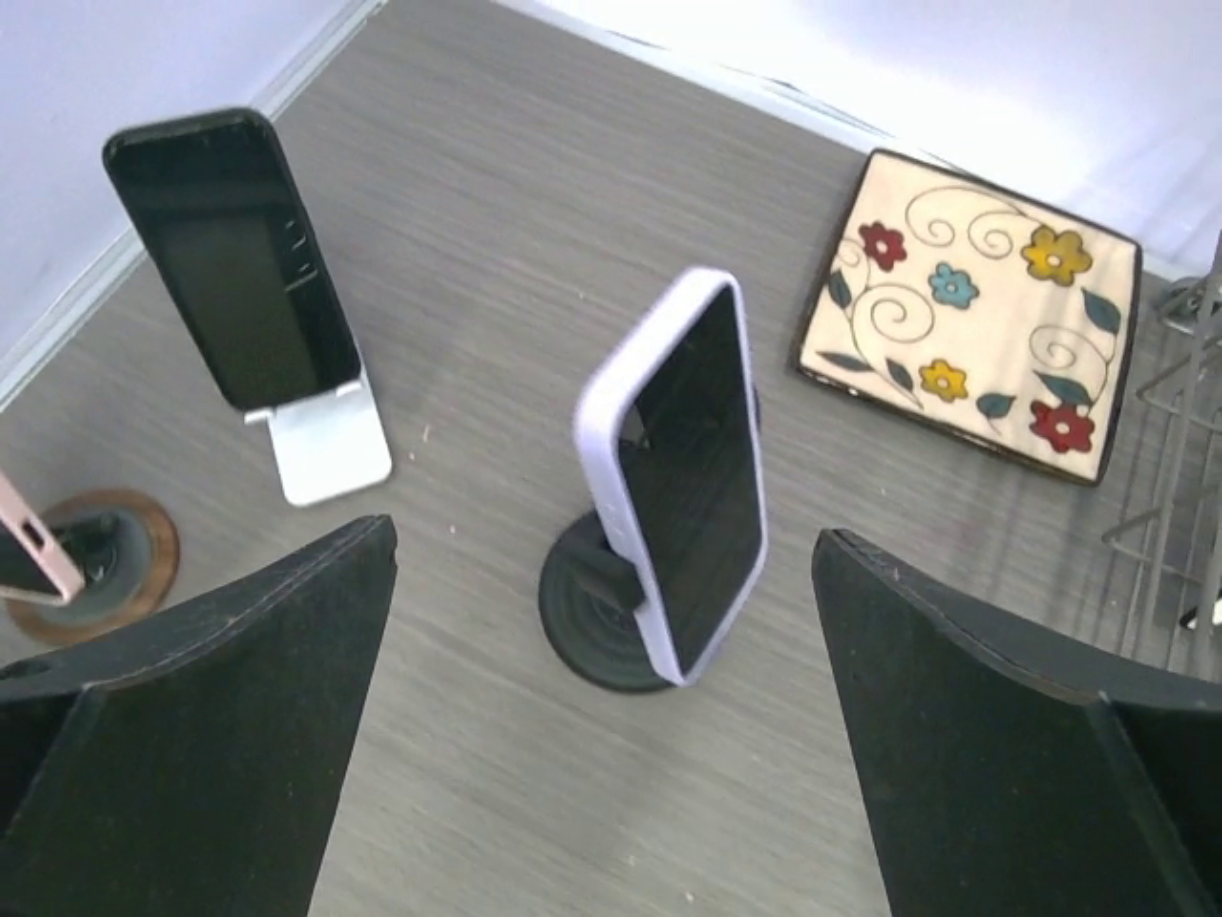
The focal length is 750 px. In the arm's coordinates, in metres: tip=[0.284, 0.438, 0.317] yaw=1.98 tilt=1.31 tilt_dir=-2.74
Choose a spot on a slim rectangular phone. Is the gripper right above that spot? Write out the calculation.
Slim rectangular phone: at (41, 574)
Spot straight below the gripper: (595, 714)
Offset right in the image ≈ -0.260 m
Offset up in the image ≈ 0.049 m
Image right, in the arm's axes = (cos(yaw), sin(yaw)) = (cos(1.98), sin(1.98)) = (-0.398, 0.917)
Image up, in the arm's axes = (-sin(yaw), cos(yaw)) = (-0.917, -0.398)
Move = offset right * image right + offset up * image up = -0.260 * (-0.398, 0.917) + 0.049 * (-0.917, -0.398) = (0.059, -0.258) m
Target = tip + move = (0.284, 0.438) + (0.059, -0.258) = (0.343, 0.180) m
Distance to move = sqrt(0.059^2 + (-0.258)^2) = 0.265 m
Lined up (within 0.02 m)? 0.265 >= 0.02, so no
